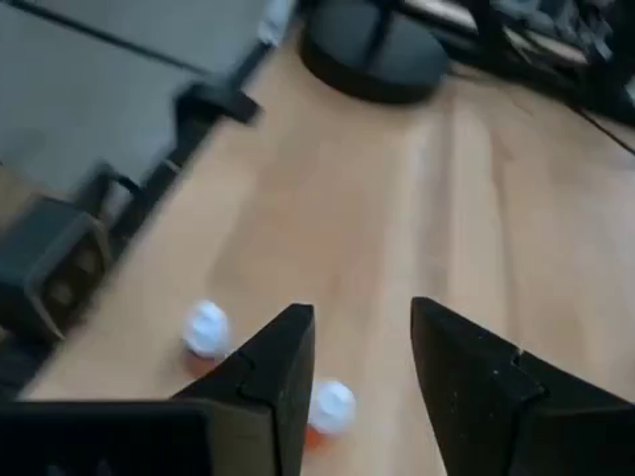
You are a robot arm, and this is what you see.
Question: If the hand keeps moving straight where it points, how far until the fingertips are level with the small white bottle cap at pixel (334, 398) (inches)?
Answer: 1.5 in

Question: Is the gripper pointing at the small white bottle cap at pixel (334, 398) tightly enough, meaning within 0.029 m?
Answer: No

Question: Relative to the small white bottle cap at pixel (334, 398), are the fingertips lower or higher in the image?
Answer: Higher

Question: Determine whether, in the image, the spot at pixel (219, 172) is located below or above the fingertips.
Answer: Above

